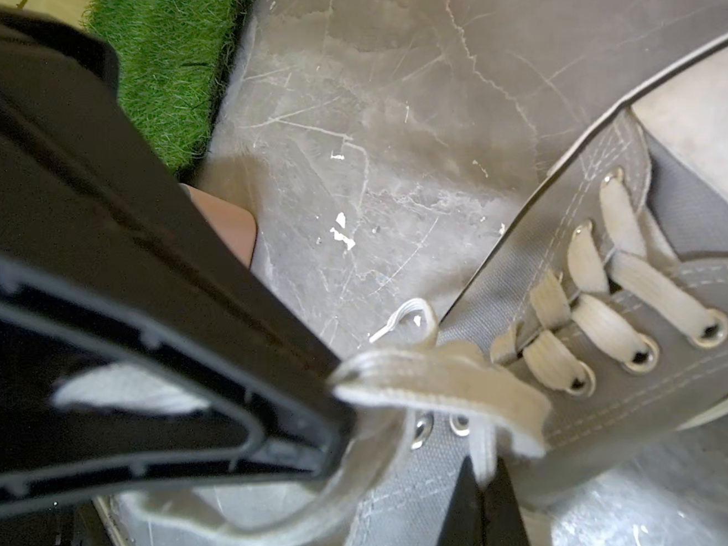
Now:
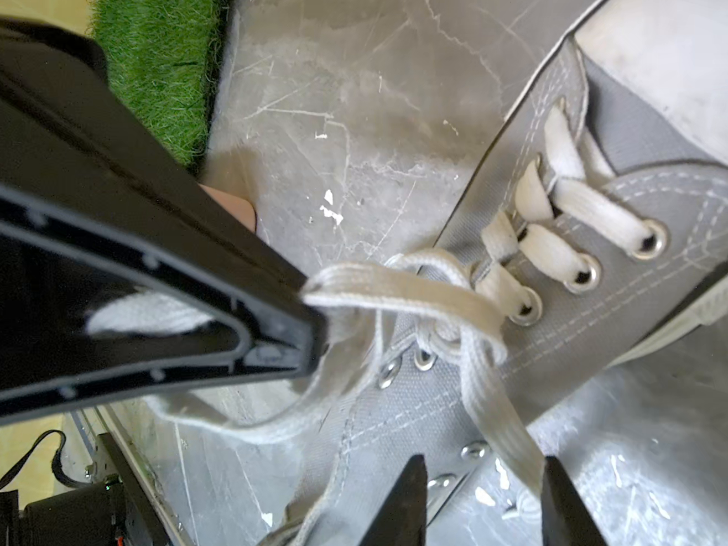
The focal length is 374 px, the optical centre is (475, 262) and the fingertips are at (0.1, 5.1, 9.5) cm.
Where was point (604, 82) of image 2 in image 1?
[668, 163]
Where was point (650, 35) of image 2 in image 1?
[720, 125]
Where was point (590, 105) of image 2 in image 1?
[652, 182]
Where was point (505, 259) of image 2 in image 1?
[556, 326]
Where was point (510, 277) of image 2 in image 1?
[564, 349]
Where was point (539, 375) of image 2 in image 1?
[584, 449]
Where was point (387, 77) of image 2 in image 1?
[415, 108]
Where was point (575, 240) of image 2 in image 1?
[636, 320]
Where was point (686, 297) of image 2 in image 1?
out of view
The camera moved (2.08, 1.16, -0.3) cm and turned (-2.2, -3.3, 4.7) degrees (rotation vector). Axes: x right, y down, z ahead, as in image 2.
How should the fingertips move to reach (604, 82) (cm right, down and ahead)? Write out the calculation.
Match in image 1: (668, 163)
Lens distortion: small
Corrected for the turn = (668, 163) rotated by (2.2, 3.3, -4.7) degrees = (689, 127)
Parallax in x = 689 - 604 = 85 px
Pixels from centre = 689 - 475 = 214 px
Depth = (focal length * move right - pixels from centre * move ahead) / parallax = (374 * 2.08 - 214 * (-0.3)) / 85 = (777.92 - (-64.2)) / 85 = 842.12 / 85 = 9.9 cm
Right of the camera ~ 3.4 cm
Down from the camera ~ -4.4 cm
From the fingertips = (right, down, depth) - fingertips = (3.4, -4.4, 9.9) - (0.1, 5.1, 9.5) = (3.3, -9.5, 0.4) cm
Between the fingers? no
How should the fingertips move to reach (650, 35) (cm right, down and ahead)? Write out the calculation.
Match in image 1: (720, 125)
Lens distortion: small
Corrected for the turn = (720, 125) rotated by (2.2, 3.3, -4.7) degrees = (743, 81)
Parallax in x = 743 - 650 = 93 px
Pixels from centre = 743 - 475 = 268 px
Depth = (focal length * move right - pixels from centre * move ahead) / parallax = (374 * 2.08 - 268 * (-0.3)) / 93 = (777.92 - (-80.4)) / 93 = 858.32 / 93 = 9.2 cm
Right of the camera ~ 4.3 cm
Down from the camera ~ -5.2 cm
From the fingertips = (right, down, depth) - fingertips = (4.3, -5.2, 9.2) - (0.1, 5.1, 9.5) = (4.2, -10.3, -0.3) cm
Between the fingers? no
